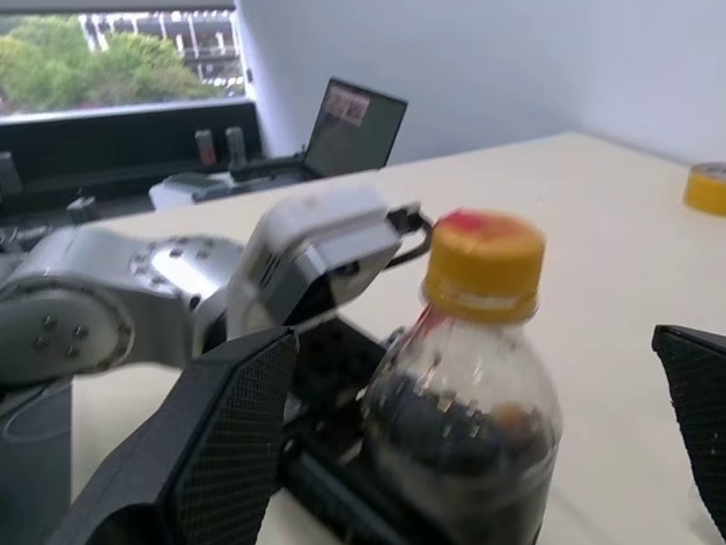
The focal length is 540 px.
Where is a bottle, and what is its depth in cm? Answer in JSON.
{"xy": [496, 464], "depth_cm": 14.7}
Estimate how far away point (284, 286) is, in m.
0.160
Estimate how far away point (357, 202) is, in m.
0.170
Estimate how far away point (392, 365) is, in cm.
16.4
